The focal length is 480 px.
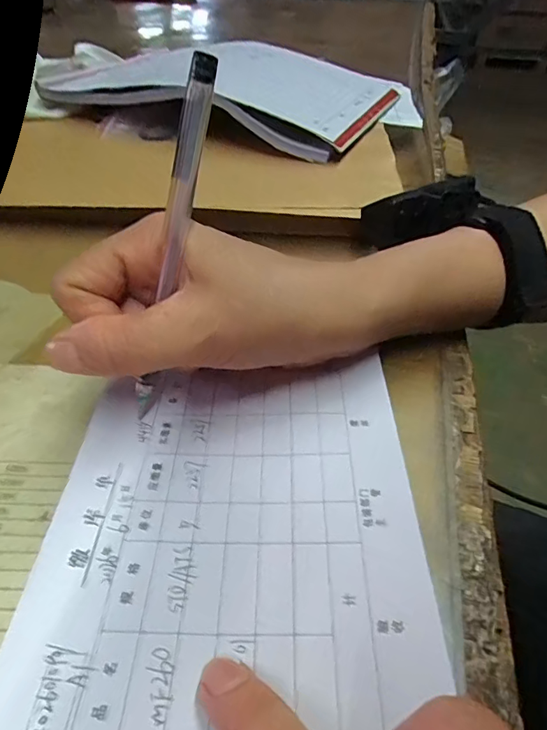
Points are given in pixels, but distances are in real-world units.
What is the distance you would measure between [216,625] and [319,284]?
0.126 meters

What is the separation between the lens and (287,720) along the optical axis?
11.1 centimetres

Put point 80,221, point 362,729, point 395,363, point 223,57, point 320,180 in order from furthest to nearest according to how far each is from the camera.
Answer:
point 223,57
point 320,180
point 80,221
point 395,363
point 362,729

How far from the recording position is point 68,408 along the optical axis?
0.216 metres

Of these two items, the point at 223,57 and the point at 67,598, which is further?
the point at 223,57

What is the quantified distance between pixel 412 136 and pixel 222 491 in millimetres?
397

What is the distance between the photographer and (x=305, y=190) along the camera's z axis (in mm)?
371

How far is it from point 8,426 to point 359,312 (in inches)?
6.32

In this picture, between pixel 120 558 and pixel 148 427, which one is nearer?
pixel 120 558

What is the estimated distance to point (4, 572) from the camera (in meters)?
0.163

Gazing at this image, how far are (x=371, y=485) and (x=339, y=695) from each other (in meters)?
0.069

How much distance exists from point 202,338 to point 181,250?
0.034m

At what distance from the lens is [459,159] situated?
4.026 ft

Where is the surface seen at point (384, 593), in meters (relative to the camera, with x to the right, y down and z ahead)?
(0.036, 0.073, 0.152)

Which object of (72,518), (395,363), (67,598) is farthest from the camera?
(395,363)

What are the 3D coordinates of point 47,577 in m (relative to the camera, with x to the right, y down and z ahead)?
(-0.074, 0.070, 0.156)

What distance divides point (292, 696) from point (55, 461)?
0.127 m

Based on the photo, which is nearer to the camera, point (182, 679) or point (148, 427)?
point (182, 679)

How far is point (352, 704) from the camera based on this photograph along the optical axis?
13.2cm

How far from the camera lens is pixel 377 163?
35.8cm

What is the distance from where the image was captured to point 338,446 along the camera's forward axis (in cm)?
19.4

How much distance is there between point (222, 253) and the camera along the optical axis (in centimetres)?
18.2

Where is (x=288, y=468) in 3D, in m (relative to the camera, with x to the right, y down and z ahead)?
(0.006, 0.041, 0.188)
